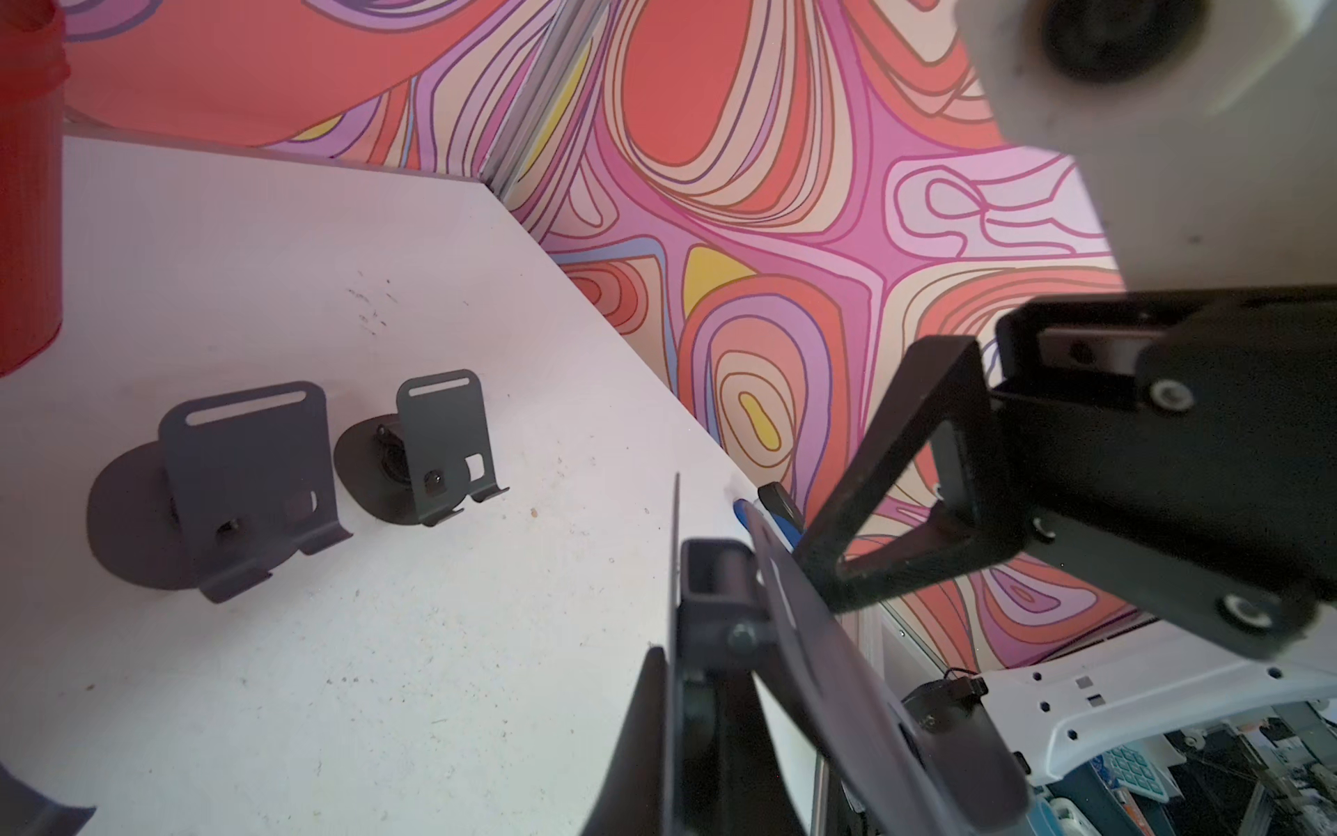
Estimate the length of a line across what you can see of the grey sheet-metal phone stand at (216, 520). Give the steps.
Physical size ≈ 8.4 cm
Opposite edges: (193, 401), (231, 597)
Size in the image = √((231 - 193)² + (597 - 401)²) = 200 px
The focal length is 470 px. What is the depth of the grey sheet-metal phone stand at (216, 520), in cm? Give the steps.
Distance from the camera = focal length × physical size / size in the image = 470 × 8.4 / 200 = 19.7 cm
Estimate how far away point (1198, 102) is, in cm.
7.8
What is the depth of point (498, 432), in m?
0.402
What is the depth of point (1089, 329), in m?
0.124
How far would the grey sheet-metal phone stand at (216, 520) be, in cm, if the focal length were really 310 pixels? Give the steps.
Distance from the camera = focal length × physical size / size in the image = 310 × 8.4 / 200 = 13.0 cm
